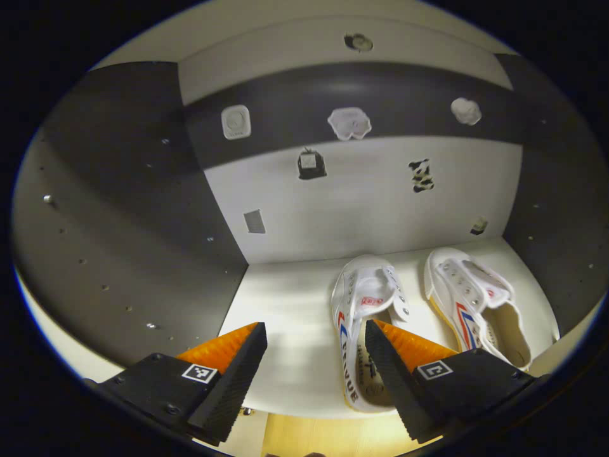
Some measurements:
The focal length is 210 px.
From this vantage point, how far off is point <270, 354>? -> 197 mm
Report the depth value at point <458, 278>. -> 159 mm
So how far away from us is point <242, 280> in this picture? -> 324 mm
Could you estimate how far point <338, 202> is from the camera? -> 262 mm
